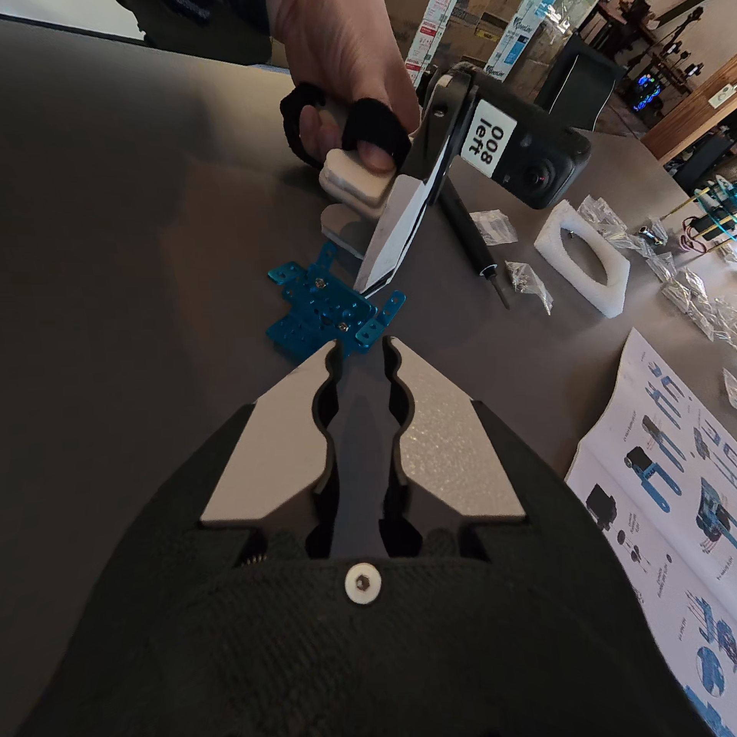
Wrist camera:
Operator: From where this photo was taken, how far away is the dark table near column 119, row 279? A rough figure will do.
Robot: 6 in.
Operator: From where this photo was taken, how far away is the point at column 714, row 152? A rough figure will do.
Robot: 86 in.
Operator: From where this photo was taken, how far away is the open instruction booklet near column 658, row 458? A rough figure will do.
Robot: 10 in.
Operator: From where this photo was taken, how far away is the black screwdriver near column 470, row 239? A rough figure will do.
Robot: 10 in.
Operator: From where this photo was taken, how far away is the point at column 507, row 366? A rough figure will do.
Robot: 9 in.
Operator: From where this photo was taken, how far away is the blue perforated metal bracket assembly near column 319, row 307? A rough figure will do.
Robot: 6 in.
